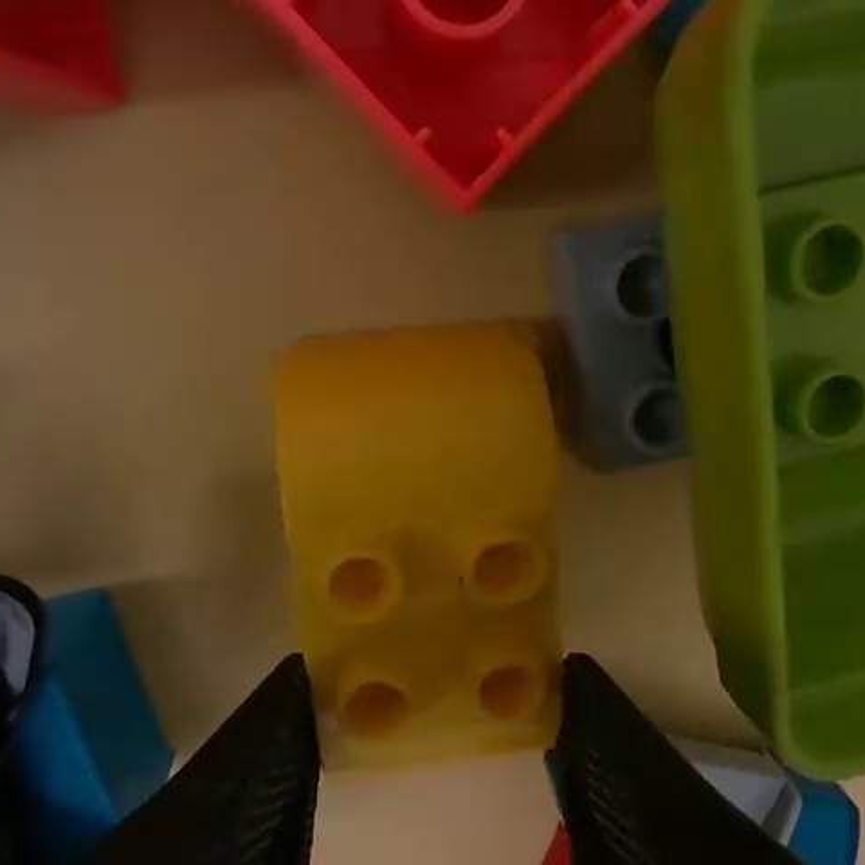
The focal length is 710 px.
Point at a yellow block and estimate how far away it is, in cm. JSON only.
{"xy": [418, 437], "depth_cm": 7.6}
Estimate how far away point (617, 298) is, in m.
0.086
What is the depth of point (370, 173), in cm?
9.1
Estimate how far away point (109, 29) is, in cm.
8.3
